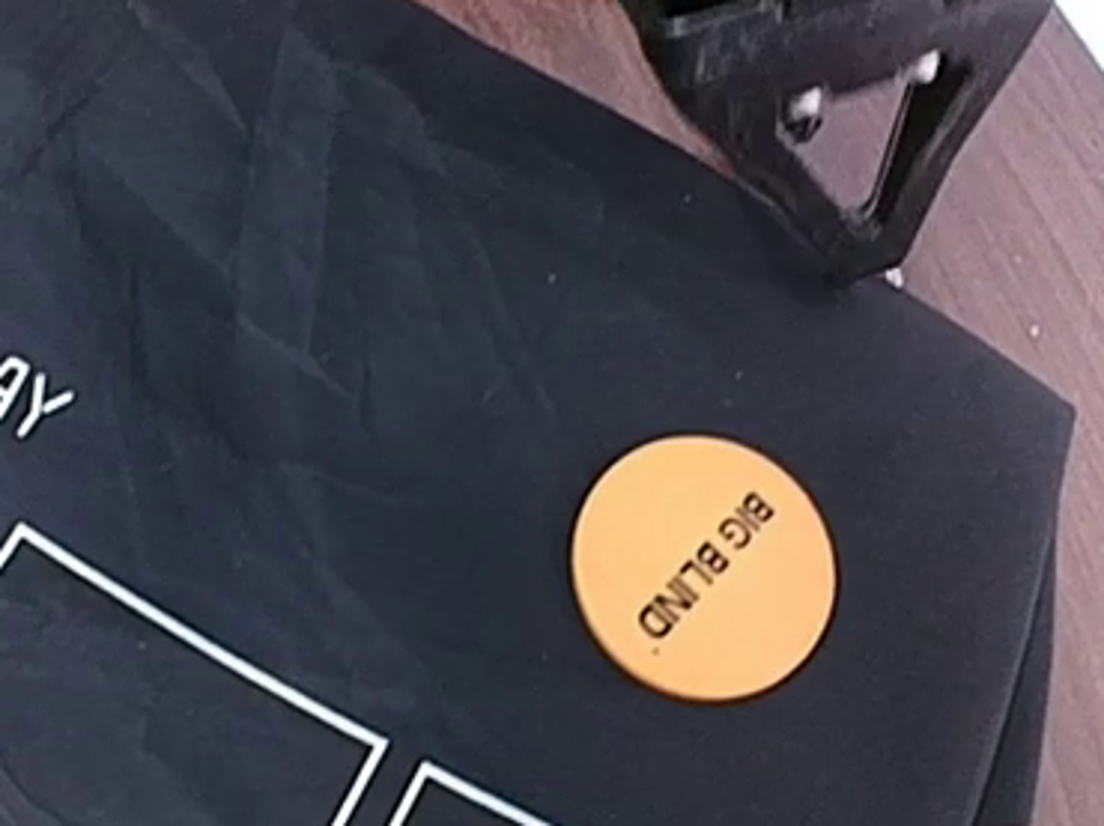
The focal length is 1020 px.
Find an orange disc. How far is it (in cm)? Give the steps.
Pixel: (702, 547)
Edges: (607, 472), (799, 664)
Size in the image = sqrt((799 - 607)**2 + (664 - 472)**2) = 272 px
Real size ~ 5.0 cm
Distance = focal length * real size / size in the image = 1020 * 5.0 / 272 = 18.8 cm
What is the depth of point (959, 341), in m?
0.22
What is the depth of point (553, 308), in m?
0.19
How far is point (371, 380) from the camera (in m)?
0.18
